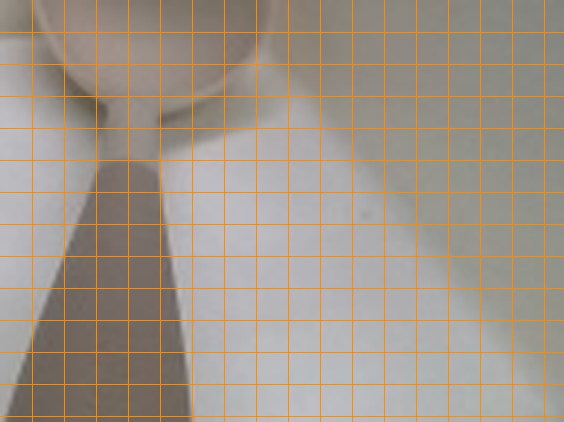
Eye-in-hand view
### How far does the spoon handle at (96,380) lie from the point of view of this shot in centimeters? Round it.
12

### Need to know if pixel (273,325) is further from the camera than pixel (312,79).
No.

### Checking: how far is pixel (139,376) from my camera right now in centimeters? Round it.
12

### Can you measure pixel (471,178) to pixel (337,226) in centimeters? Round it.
4

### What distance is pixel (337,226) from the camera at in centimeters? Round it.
30

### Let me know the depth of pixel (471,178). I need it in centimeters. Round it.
29

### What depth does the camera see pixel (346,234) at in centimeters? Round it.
30

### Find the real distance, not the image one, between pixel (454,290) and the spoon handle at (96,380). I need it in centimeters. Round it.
19

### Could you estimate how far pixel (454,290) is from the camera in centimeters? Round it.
29

